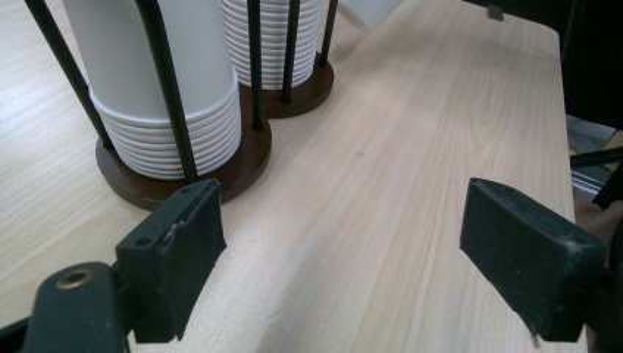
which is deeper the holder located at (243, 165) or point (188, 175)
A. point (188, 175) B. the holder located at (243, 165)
B. the holder located at (243, 165)
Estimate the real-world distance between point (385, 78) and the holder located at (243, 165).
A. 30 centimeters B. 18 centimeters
B. 18 centimeters
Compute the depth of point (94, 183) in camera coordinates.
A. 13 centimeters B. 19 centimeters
B. 19 centimeters
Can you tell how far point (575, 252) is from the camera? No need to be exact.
6 centimeters.
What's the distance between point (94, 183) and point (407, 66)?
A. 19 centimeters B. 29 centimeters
B. 29 centimeters
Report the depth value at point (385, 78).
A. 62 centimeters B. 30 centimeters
B. 30 centimeters
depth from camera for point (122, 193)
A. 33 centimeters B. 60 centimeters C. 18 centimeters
C. 18 centimeters
